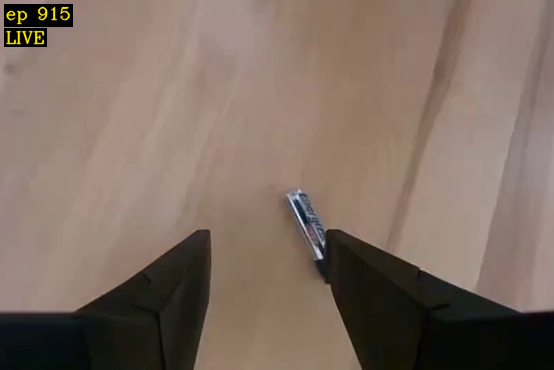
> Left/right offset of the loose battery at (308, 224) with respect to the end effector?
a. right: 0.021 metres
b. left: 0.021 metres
a
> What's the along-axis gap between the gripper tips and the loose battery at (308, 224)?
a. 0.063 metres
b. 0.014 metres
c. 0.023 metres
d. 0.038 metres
d
